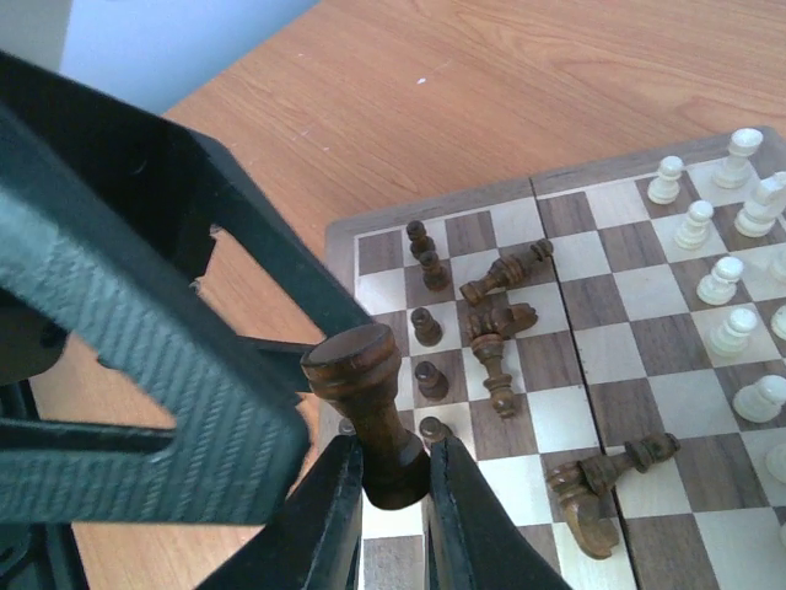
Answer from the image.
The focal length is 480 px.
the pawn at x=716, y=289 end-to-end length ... 0.027 metres
